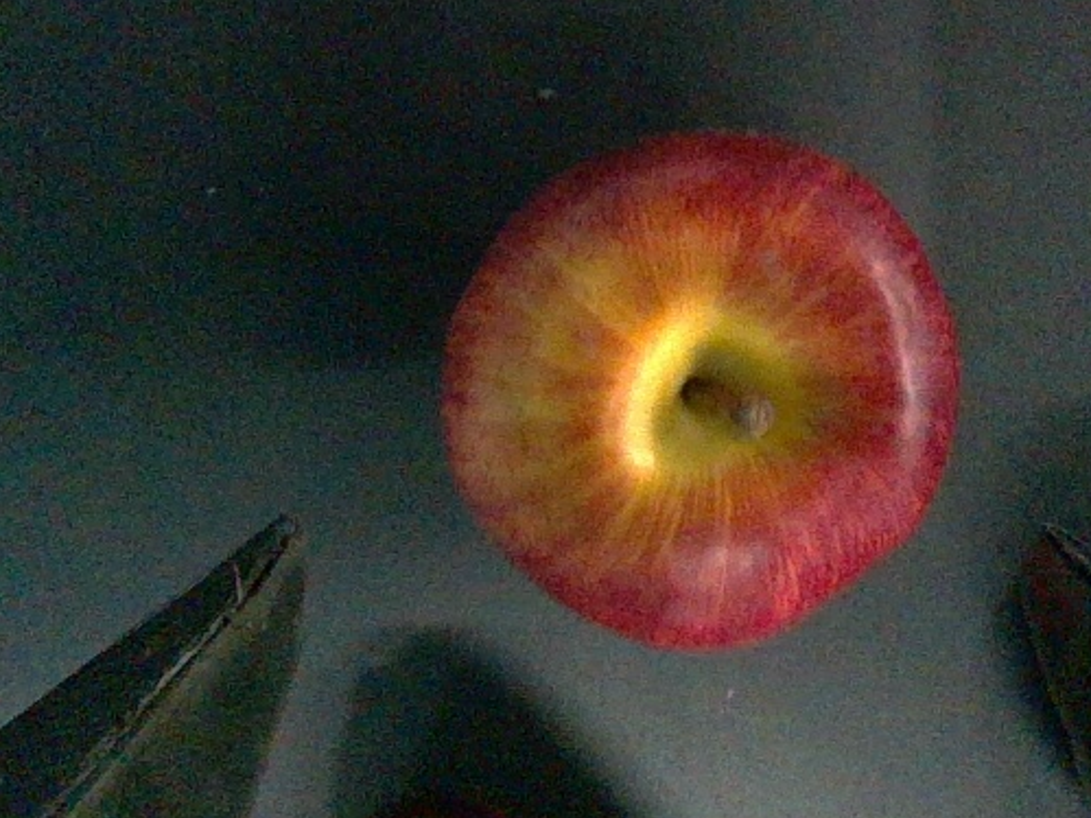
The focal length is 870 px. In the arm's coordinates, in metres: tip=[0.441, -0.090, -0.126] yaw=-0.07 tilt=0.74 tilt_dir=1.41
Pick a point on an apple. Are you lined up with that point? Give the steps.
Apple: at (705, 388)
Where the gripper would land if lowered vertically: (648, 553)
Offset right in the image ~ 0.008 m
Offset up in the image ~ 0.022 m
Image right, in the arm's axes = (cos(yaw), sin(yaw)) = (cos(-0.07), sin(-0.07)) = (0.998, -0.070)
Image up, in the arm's axes = (-sin(yaw), cos(yaw)) = (0.070, 0.998)
Move = offset right * image right + offset up * image up = 0.008 * (0.998, -0.070) + 0.022 * (0.070, 0.998) = (0.010, 0.021) m
New position = tip + move = (0.441, -0.090) + (0.010, 0.021) = (0.451, -0.069) m
Distance to move = sqrt(0.010**2 + 0.021**2) = 0.023 m
Lined up (within 0.02 m)? 0.023 >= 0.02, so no
